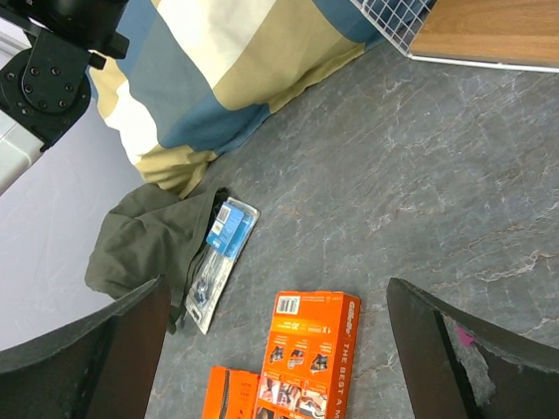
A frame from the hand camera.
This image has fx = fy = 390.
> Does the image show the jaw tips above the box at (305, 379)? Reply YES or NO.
YES
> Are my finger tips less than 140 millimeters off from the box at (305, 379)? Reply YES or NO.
NO
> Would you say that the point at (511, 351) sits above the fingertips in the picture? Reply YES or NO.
NO
